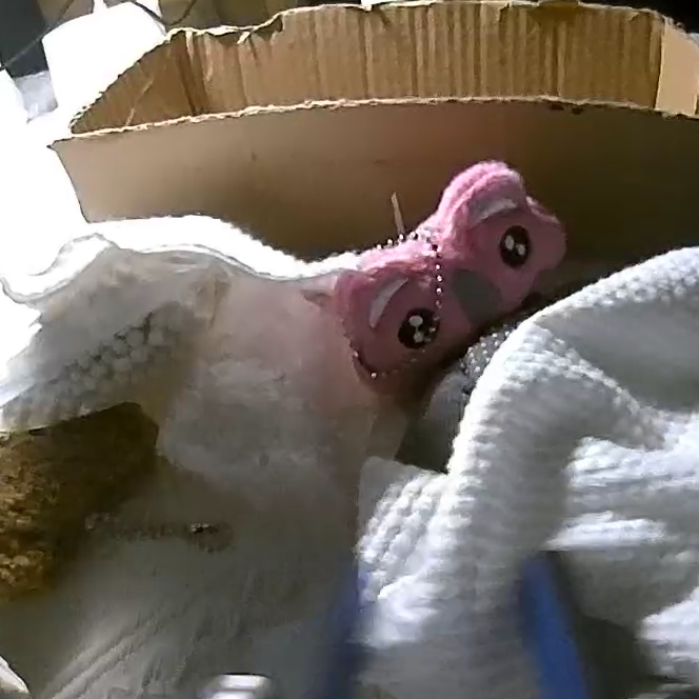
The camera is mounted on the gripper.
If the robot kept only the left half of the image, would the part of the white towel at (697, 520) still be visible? no
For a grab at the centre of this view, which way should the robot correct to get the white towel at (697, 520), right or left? right
